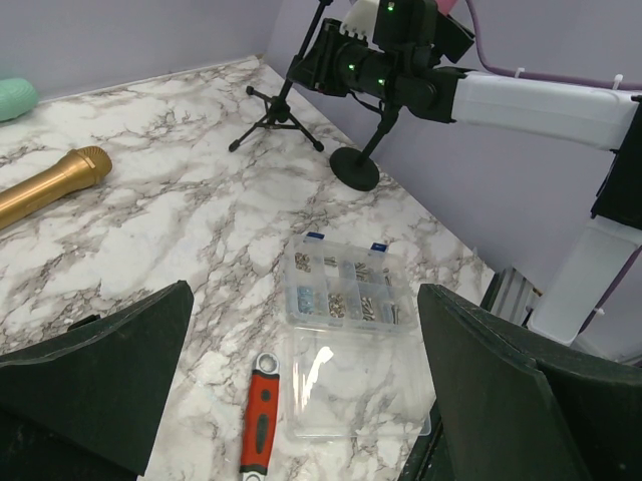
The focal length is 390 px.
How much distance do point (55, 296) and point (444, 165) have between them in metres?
0.708

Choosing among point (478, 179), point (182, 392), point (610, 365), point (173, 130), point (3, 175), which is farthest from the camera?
point (478, 179)

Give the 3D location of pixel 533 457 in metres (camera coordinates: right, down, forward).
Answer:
(0.039, 0.039, 0.072)

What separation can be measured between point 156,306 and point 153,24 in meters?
0.671

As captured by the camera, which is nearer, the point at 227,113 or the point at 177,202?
the point at 177,202

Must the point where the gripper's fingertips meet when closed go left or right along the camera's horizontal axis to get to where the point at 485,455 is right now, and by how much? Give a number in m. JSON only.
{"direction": "right", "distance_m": 0.044}

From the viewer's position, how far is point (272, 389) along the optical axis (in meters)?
0.458

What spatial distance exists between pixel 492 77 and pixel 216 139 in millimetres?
448

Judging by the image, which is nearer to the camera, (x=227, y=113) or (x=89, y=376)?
(x=89, y=376)

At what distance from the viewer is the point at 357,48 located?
0.529 m

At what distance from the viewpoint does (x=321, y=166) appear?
767 mm

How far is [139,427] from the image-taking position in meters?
0.107

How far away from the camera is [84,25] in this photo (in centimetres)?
54.2

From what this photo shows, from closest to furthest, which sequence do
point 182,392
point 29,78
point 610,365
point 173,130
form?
point 610,365 < point 182,392 < point 29,78 < point 173,130

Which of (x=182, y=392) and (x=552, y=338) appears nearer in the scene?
(x=182, y=392)

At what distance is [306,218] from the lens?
665mm

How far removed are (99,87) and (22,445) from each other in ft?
2.311

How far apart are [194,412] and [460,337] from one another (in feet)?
1.289

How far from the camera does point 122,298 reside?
455 millimetres

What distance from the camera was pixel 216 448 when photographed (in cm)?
41.1

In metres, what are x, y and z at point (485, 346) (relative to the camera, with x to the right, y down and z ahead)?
(0.037, 0.023, 0.090)

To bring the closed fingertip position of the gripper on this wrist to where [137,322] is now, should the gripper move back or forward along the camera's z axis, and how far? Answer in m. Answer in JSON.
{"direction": "back", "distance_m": 0.043}

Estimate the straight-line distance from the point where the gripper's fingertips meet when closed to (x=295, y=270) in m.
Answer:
0.431

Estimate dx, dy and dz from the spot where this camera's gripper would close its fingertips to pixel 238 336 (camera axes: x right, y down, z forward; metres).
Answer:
(-0.101, 0.095, 0.344)

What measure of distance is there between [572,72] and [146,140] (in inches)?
27.01

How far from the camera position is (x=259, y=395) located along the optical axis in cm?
44.7

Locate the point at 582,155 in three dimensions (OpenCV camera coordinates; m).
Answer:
(0.450, -0.156, 0.676)
